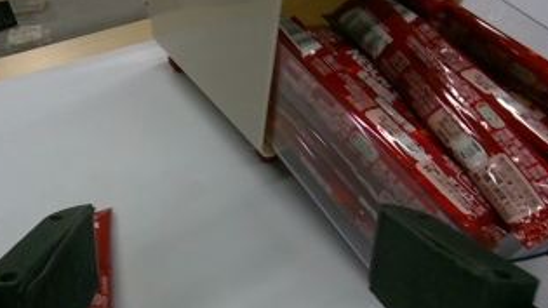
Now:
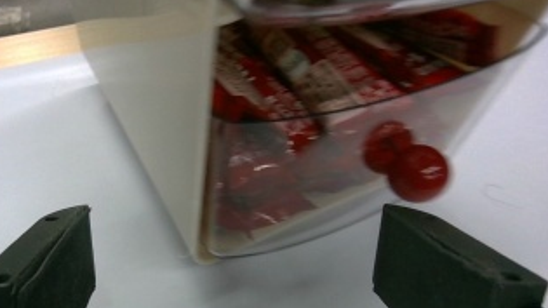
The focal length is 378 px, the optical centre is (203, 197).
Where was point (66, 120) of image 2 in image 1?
[146, 88]
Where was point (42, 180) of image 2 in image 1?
[139, 125]
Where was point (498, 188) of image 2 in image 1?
hidden
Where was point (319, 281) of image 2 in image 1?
hidden
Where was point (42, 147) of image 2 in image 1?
[133, 106]
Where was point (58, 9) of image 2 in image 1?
[74, 24]
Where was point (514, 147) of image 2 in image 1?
hidden
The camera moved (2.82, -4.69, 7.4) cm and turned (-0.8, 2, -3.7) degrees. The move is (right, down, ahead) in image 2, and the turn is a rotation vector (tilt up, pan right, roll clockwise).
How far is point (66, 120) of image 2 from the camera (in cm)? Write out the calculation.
Match in image 1: (146, 88)
Lens distortion: small
With the camera's turn undone = (146, 88) rotated by (0.8, -2, 3.7) degrees = (140, 78)
Shift in x = 140 - 66 = 74 px
Pixels from centre = 140 - 203 = -63 px
Depth = (focal length * move right - pixels from centre * move ahead) / shift = (378 * 2.82 - (-63) * 7.4) / 74 = (1065.96 - (-466.2)) / 74 = 1532.16 / 74 = 20.7 cm
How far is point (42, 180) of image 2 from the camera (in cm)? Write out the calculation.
Match in image 1: (139, 125)
Lens distortion: small
With the camera's turn undone = (139, 125) rotated by (0.8, -2, 3.7) degrees = (130, 115)
Shift in x = 130 - 42 = 88 px
Pixels from centre = 130 - 203 = -73 px
Depth = (focal length * move right - pixels from centre * move ahead) / shift = (378 * 2.82 - (-73) * 7.4) / 88 = (1065.96 - (-540.2)) / 88 = 1606.16 / 88 = 18.3 cm
